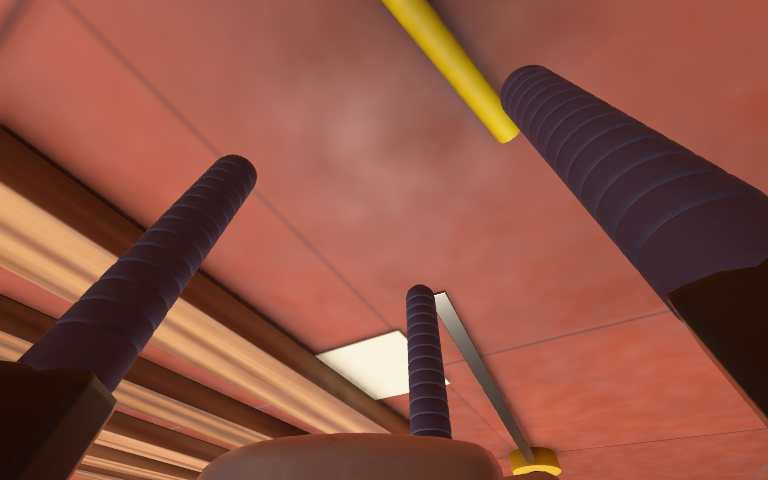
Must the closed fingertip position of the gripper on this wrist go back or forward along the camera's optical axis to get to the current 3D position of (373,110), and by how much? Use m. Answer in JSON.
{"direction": "forward", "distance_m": 0.054}

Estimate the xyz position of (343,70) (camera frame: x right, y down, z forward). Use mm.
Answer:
(-24, -102, 179)

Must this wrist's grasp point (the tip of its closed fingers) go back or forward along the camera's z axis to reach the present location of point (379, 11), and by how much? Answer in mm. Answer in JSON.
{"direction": "forward", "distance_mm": 20}

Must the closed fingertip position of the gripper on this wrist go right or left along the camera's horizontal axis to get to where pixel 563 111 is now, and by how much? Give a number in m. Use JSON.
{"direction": "right", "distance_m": 0.038}

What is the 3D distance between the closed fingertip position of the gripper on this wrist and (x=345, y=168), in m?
0.093

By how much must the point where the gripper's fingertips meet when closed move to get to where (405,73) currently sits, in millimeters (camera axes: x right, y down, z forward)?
(10, -80, 39)

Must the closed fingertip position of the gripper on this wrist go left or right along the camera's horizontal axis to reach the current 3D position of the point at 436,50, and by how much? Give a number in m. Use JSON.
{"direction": "right", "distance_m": 0.025}

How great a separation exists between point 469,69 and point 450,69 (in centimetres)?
1.1

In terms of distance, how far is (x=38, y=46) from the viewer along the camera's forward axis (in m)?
0.175

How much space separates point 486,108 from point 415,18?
62 mm

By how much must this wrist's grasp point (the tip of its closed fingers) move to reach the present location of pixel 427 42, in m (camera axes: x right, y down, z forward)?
(0.020, -0.084, 0.016)

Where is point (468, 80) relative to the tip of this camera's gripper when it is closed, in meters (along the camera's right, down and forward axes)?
(0.045, -0.069, 0.027)

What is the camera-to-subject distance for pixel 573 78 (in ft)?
0.584

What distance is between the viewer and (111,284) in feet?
0.226

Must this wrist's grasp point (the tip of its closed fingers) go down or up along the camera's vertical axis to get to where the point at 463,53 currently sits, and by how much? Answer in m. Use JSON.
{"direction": "up", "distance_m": 0.081}

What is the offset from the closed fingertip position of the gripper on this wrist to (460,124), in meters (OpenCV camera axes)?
(0.048, -0.057, 0.058)

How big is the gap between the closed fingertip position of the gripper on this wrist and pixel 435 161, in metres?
0.091

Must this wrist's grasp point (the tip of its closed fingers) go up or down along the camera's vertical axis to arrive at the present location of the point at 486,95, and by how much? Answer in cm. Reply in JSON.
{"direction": "up", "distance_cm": 6.4}

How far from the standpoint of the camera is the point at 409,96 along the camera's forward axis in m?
0.187
